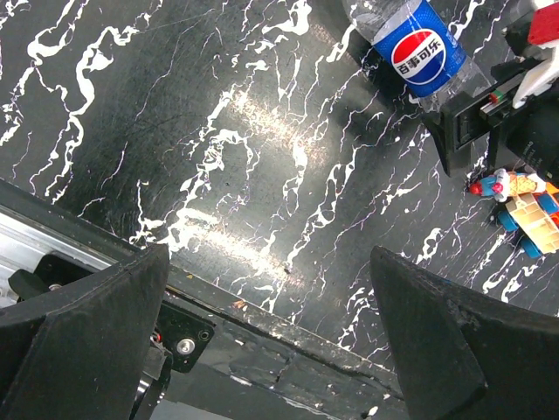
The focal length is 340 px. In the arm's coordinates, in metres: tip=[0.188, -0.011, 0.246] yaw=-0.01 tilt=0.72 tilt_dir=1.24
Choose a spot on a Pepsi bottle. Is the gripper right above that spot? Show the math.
Pepsi bottle: pixel (406, 31)
Where the gripper would land: (214, 189)
Offset right in the image ≈ 0.177 m
Offset up in the image ≈ 0.153 m
Image right, in the arm's axes = (cos(yaw), sin(yaw)) = (cos(-0.01), sin(-0.01)) = (1.000, -0.010)
Image up, in the arm's axes = (-sin(yaw), cos(yaw)) = (0.010, 1.000)
Move = offset right × image right + offset up × image up = 0.177 × (1.000, -0.010) + 0.153 × (0.010, 1.000) = (0.179, 0.151) m
Goal = tip + move = (0.188, -0.011) + (0.179, 0.151) = (0.367, 0.140) m
Distance to move = √(0.179² + 0.151²) = 0.234 m
Lined up (within 0.02 m)? 0.234 ≥ 0.02, so no
